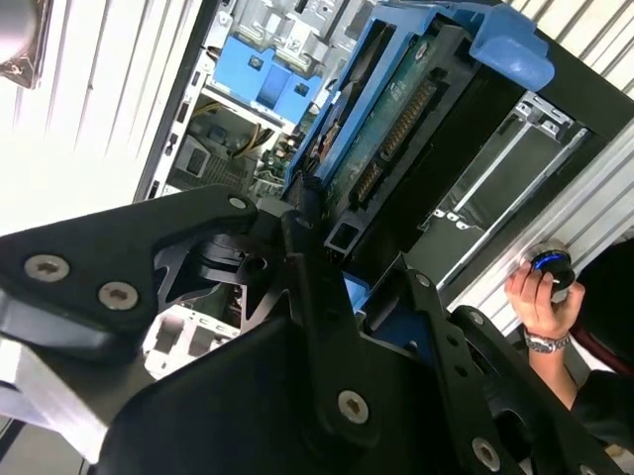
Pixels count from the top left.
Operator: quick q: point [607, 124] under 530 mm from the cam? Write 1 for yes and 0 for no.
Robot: 1
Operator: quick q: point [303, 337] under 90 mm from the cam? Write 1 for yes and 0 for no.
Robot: 1
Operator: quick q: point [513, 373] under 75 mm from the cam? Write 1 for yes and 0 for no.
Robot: 0
